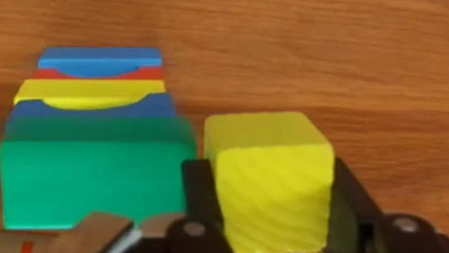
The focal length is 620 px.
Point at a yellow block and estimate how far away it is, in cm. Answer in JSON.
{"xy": [269, 150], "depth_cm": 15.5}
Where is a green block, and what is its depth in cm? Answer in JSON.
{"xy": [82, 167], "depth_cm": 18.9}
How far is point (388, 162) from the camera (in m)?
0.35
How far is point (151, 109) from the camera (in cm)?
22.0
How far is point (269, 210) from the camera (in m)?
0.16
